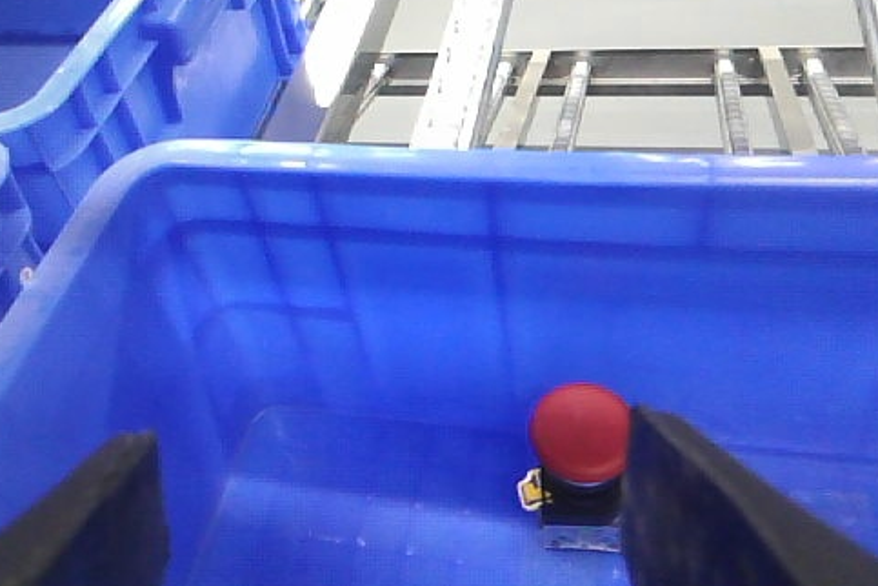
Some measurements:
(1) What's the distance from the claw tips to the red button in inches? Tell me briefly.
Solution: It measures 8.2 inches.
